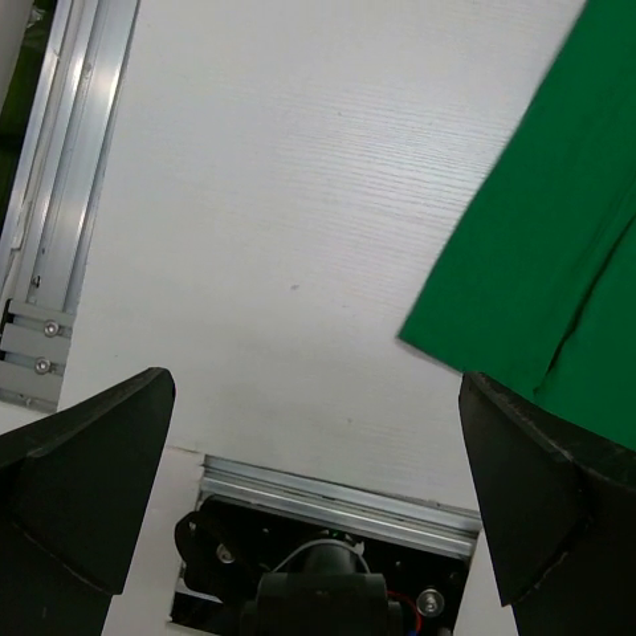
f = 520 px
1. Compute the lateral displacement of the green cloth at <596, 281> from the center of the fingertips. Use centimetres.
right 19.5
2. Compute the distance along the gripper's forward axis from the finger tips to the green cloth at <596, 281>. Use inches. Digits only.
7.0
